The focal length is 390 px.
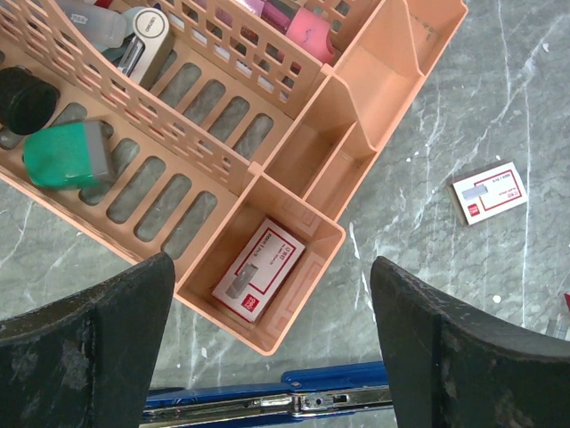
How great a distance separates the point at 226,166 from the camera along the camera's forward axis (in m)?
0.247

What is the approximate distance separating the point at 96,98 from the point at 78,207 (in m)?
0.083

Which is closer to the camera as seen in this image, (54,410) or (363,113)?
(54,410)

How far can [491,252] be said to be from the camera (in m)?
0.342

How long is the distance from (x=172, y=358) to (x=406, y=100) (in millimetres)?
265

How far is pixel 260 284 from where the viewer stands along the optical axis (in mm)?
281

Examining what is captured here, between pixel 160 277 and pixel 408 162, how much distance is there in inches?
10.49

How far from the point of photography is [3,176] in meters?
0.192

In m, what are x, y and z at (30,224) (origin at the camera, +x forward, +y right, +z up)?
(0.274, -0.183, -0.007)

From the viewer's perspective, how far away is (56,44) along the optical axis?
235mm

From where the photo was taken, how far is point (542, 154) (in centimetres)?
37.0

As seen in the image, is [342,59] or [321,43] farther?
[321,43]

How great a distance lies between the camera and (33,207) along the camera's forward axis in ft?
0.906

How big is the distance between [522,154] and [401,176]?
0.131m

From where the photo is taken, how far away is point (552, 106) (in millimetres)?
382

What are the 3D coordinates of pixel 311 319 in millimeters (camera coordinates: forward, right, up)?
(302, 21, -83)

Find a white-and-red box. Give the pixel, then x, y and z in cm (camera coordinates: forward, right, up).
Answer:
(259, 269), at (28.3, -1.9, -4.1)
